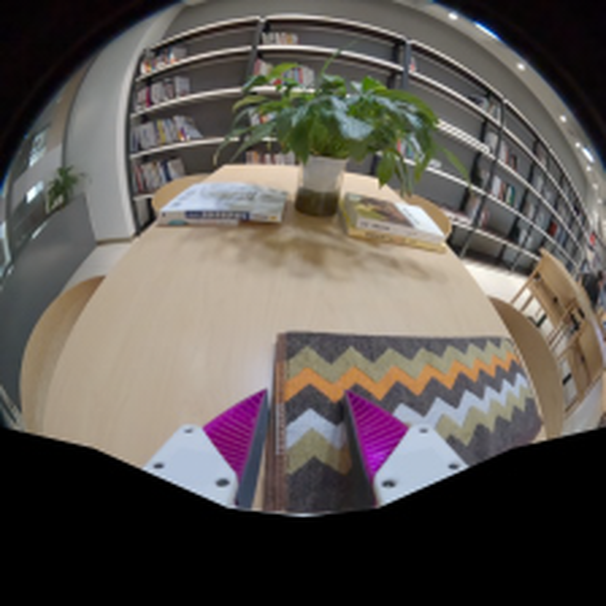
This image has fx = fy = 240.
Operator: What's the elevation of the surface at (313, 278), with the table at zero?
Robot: It's 0.0 inches up.
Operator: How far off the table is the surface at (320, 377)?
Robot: Its height is 0.6 inches.
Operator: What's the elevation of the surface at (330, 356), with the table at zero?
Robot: Its height is 0.6 inches.
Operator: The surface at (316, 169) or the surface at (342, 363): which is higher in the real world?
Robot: The surface at (316, 169) is higher.
